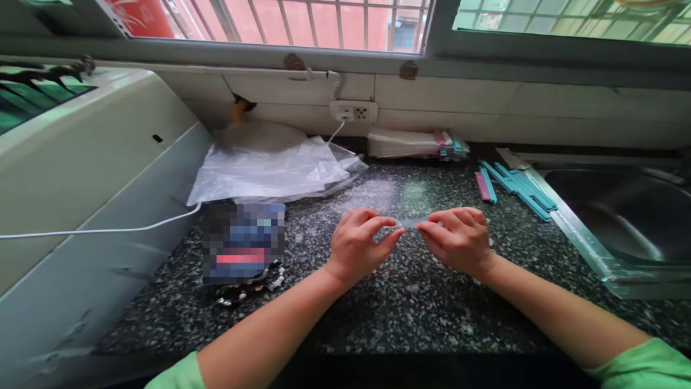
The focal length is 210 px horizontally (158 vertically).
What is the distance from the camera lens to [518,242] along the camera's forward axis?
327 mm

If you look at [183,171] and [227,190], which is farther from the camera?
[183,171]

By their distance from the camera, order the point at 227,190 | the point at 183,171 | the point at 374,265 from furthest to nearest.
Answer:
1. the point at 183,171
2. the point at 227,190
3. the point at 374,265

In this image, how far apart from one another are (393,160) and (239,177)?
333 millimetres

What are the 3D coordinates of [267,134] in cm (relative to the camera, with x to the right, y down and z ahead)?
(-18.6, -19.7, 56.7)

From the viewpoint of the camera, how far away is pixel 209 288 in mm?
332

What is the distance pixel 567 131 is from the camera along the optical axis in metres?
0.484

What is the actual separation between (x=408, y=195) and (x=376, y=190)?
69mm

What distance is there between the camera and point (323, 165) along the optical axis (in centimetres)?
45.8

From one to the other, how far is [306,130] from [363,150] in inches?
8.10

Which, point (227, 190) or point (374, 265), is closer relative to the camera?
point (374, 265)

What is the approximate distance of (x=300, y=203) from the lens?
438 millimetres

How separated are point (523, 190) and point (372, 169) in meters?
0.342

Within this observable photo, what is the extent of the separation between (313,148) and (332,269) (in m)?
0.357

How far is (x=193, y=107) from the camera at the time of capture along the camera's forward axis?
577 mm

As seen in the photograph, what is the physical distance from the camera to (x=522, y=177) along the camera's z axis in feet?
1.455

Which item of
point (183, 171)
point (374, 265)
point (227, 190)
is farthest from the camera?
point (183, 171)

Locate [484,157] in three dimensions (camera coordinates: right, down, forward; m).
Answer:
(0.369, -0.132, 0.516)

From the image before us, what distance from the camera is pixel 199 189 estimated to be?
0.404 m

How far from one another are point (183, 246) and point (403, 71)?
598 millimetres

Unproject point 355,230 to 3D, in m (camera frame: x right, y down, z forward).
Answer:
(0.013, 0.057, 0.253)

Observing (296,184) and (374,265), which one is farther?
(296,184)

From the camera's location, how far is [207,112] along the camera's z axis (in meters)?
0.577
